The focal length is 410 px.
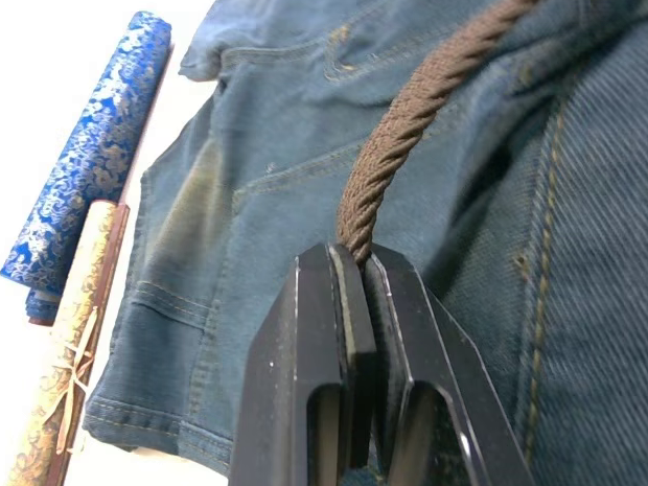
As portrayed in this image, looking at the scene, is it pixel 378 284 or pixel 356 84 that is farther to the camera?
pixel 356 84

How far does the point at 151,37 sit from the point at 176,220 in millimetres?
367

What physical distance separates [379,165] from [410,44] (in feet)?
0.39

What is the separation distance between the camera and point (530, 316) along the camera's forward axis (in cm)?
9.2

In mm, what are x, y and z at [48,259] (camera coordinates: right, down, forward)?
(-301, 18, 441)

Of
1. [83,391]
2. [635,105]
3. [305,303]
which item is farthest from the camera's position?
[83,391]

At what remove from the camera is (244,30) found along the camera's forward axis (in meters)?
0.33

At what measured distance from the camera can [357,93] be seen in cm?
19.7

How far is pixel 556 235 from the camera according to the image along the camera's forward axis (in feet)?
0.31

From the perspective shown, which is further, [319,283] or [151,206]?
[151,206]

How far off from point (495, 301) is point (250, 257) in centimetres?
15.2

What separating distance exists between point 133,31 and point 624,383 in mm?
615

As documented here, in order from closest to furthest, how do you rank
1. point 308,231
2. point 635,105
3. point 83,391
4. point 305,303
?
point 305,303, point 635,105, point 308,231, point 83,391

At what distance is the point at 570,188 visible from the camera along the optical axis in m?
0.09

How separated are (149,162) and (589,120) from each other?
0.46 meters

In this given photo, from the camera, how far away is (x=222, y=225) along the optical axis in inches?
10.51

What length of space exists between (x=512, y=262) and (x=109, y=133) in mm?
513

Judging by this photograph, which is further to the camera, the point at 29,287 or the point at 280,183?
the point at 29,287

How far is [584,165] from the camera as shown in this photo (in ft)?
0.31

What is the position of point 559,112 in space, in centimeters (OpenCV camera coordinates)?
(5.9, -3.3, 10.2)

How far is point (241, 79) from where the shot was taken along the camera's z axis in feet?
1.00

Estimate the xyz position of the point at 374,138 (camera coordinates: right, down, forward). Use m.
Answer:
(0.011, -0.022, 0.086)

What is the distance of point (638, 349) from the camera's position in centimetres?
7.9
